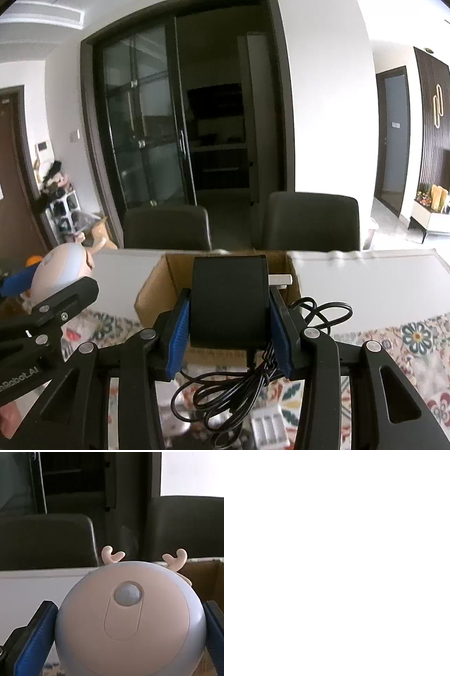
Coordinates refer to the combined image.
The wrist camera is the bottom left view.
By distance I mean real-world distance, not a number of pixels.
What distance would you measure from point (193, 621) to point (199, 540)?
76.9cm

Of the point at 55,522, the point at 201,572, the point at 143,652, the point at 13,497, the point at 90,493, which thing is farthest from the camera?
the point at 90,493

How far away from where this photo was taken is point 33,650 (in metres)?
0.087

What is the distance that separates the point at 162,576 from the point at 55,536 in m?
0.604

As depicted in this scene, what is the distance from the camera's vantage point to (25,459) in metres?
1.329

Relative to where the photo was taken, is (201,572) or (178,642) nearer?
(178,642)

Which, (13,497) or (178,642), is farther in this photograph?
(13,497)

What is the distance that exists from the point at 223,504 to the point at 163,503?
226 millimetres

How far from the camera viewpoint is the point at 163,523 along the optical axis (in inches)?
31.56

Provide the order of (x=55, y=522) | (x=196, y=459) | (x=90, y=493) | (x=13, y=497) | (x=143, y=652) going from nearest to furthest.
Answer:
(x=143, y=652)
(x=55, y=522)
(x=196, y=459)
(x=13, y=497)
(x=90, y=493)

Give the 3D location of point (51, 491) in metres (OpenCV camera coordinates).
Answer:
(-0.747, -0.876, 2.795)

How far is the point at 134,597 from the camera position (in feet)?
0.327

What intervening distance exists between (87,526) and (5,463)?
1.046 m

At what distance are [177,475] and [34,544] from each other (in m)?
1.019

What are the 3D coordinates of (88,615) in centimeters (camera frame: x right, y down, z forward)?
(-1.0, 2.2, 10.0)

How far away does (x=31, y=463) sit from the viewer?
1.325 meters

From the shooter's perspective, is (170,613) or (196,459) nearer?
(170,613)

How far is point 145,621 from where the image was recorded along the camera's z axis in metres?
0.094

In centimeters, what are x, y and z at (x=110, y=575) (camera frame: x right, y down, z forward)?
(-0.1, 0.5, 10.8)

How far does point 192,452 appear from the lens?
1.257 meters

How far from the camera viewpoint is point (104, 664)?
9.0 centimetres

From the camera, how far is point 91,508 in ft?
9.306

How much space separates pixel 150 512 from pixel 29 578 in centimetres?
45.6
